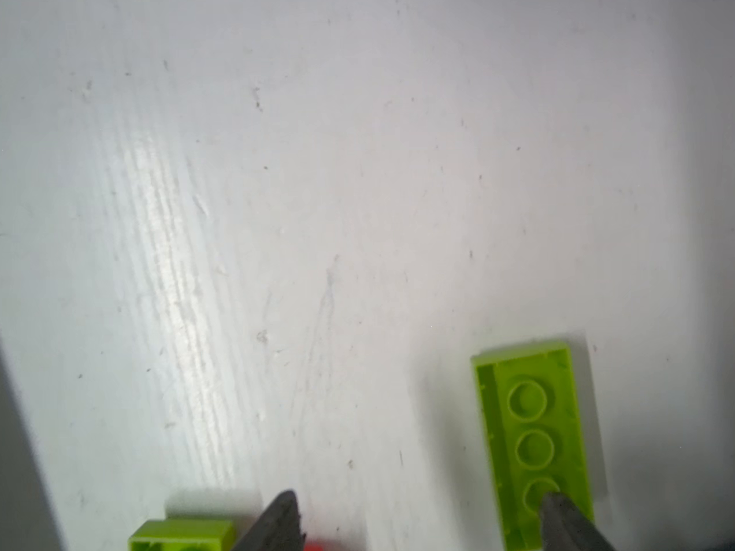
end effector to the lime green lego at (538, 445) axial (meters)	0.03
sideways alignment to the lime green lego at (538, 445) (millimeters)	43 right
